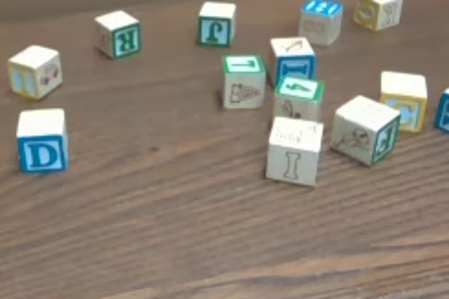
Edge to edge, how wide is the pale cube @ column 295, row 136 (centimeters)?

approx. 3.0 centimeters

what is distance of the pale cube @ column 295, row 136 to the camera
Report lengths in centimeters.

approx. 36.9 centimeters

